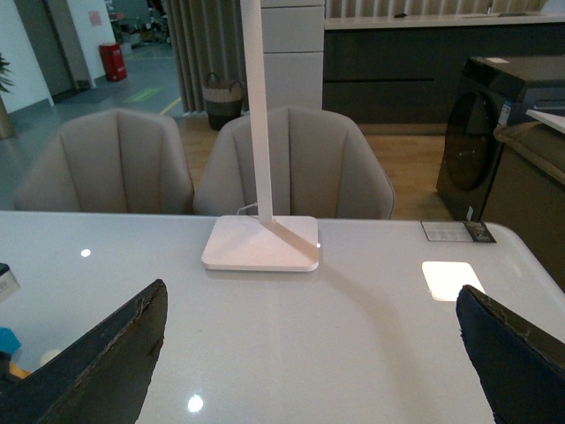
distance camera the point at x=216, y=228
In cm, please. 76.4 centimeters
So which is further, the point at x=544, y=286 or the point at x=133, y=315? the point at x=544, y=286
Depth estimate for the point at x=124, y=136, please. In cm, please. 97.1 centimeters
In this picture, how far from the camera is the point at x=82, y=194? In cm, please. 99.7 centimeters
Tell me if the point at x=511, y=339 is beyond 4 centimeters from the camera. yes
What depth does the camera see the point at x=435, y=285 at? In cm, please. 62.9 centimeters
